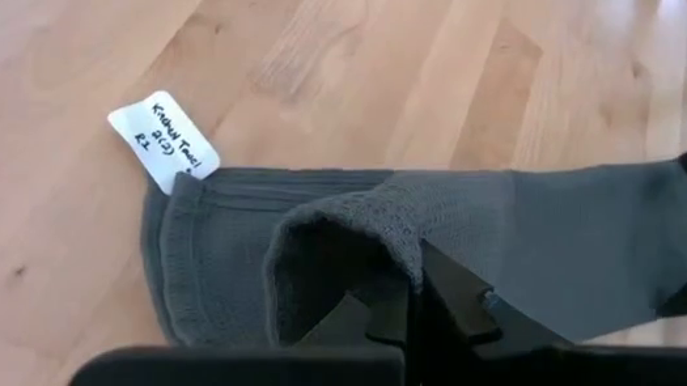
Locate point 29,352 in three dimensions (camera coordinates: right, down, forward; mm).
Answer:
(-133, 68, 186)

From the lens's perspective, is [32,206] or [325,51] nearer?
[32,206]

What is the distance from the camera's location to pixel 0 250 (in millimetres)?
191

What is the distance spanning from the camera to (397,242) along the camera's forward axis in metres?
0.09

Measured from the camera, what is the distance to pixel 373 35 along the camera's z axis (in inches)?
11.67

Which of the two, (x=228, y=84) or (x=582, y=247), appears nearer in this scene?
(x=228, y=84)

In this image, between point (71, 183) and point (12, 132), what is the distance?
34 mm

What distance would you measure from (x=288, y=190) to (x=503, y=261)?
0.15 metres

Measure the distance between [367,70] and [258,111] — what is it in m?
0.08

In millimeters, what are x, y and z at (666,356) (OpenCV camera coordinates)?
(27, 14, 33)

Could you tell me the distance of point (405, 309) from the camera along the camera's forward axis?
0.07 meters

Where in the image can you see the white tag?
(164, 140)

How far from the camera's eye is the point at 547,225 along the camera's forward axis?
30.4 cm

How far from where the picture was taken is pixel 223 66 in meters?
0.25

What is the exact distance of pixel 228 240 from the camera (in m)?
0.22

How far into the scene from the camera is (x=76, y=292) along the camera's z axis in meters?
0.20

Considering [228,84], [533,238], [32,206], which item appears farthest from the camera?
[533,238]

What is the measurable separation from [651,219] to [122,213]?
1.272ft
